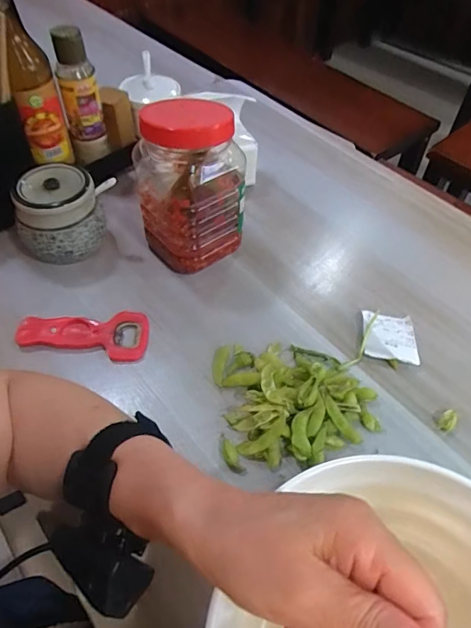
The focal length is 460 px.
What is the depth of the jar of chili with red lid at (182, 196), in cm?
49.1
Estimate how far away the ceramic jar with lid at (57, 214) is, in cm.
50.9
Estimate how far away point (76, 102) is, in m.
0.536
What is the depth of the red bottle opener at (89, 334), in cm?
45.8
